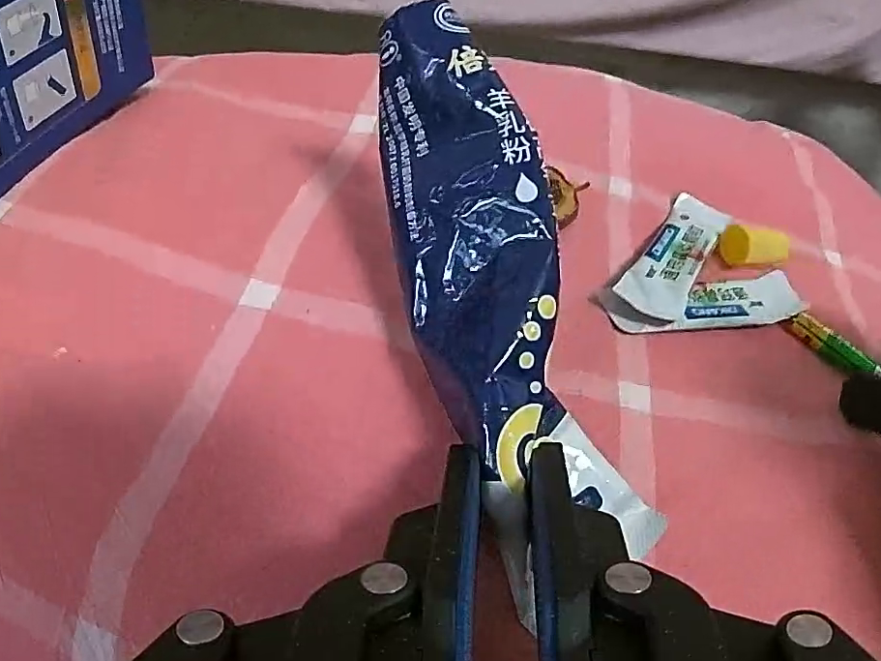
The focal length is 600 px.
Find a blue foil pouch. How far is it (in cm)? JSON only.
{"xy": [475, 233], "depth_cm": 12.9}
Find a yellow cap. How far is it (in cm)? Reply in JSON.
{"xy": [744, 247], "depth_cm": 20.3}
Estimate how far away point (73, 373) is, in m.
0.119
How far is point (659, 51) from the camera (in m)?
0.915
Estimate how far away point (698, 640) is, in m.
0.062
